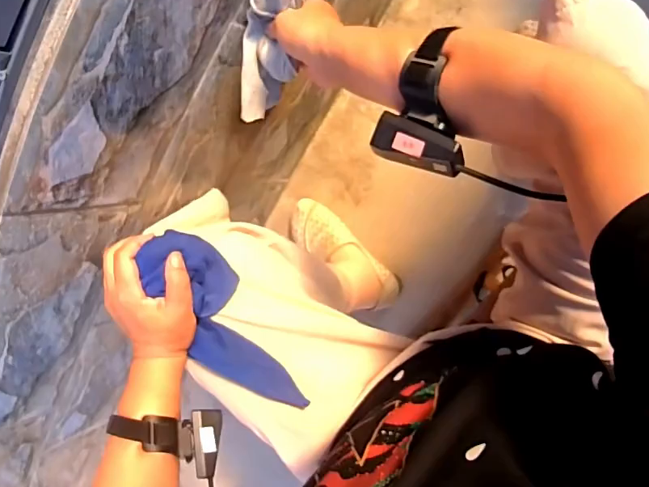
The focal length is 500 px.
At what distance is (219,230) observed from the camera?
556 millimetres

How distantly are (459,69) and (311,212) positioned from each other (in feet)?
1.87

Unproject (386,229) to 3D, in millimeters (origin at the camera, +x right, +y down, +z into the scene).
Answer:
(109, -24, 869)

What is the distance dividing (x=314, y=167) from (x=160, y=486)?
2.041ft

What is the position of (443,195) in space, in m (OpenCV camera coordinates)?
(0.201, -0.076, 0.824)

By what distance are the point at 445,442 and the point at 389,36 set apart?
0.30m

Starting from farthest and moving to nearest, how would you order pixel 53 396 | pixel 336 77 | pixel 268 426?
pixel 53 396 → pixel 268 426 → pixel 336 77

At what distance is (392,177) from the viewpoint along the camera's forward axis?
83.6 centimetres

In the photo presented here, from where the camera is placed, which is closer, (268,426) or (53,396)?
(268,426)

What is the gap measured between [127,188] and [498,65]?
39.1 cm

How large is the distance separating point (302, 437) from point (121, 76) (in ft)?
1.31

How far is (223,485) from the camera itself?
108.3cm

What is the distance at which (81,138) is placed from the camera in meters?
0.40

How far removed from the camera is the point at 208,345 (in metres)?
0.49

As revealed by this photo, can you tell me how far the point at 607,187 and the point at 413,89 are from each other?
0.585ft

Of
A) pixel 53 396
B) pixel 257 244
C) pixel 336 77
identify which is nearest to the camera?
pixel 336 77

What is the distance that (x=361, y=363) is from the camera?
1.736 ft

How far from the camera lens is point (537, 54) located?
28.1cm

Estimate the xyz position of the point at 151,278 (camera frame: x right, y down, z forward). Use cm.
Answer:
(-15.8, 3.6, 44.1)

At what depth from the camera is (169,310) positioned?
442 mm

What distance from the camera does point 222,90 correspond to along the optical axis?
53.9cm

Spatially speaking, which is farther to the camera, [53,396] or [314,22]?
[53,396]
